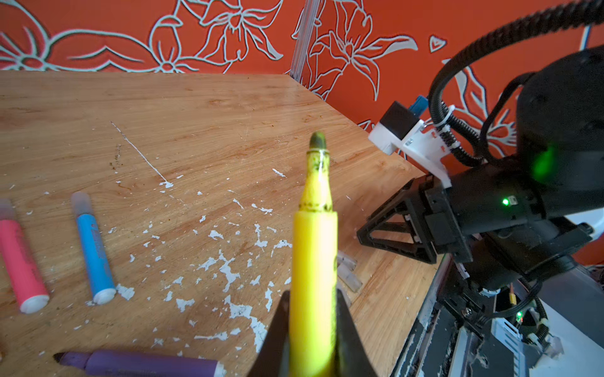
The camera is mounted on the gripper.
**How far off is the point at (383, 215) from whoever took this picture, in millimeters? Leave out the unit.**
224

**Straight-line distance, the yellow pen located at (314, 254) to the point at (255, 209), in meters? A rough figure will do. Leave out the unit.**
0.27

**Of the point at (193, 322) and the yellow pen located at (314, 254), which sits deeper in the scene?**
point at (193, 322)

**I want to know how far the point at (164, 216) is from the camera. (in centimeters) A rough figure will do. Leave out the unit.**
27

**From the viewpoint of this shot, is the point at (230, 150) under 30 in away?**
yes

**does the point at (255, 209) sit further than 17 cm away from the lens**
yes

